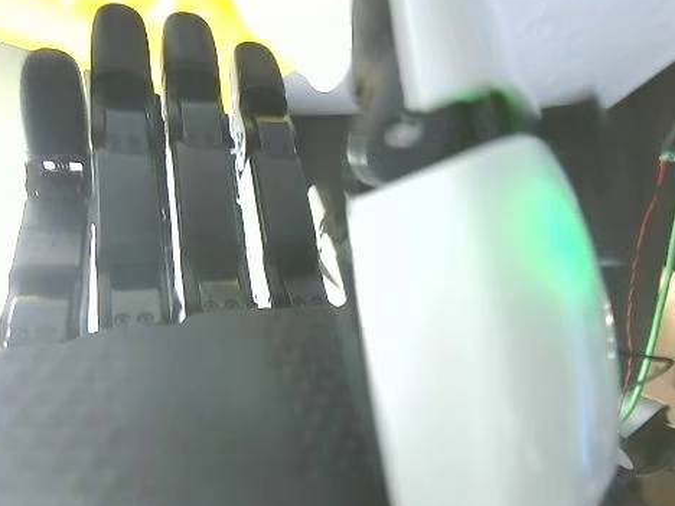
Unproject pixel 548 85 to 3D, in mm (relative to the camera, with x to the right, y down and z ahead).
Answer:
(249, -198, 560)

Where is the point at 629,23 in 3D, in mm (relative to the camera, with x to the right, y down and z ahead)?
(235, -185, 381)

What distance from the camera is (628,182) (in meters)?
0.861

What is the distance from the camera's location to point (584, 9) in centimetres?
35.7

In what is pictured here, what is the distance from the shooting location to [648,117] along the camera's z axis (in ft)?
2.729

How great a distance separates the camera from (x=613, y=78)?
1.724 feet

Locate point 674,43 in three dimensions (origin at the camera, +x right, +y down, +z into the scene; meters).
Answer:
(0.301, -0.187, 0.423)

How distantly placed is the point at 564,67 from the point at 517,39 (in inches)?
4.04

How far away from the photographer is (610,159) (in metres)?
0.862

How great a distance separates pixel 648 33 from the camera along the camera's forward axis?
40.1cm

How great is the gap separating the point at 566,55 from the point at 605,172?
19.45 inches

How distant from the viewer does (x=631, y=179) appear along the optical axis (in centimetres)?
85.9

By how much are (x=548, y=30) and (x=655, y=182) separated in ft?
1.968

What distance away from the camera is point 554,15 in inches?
14.63

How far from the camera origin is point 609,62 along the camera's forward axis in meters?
0.477
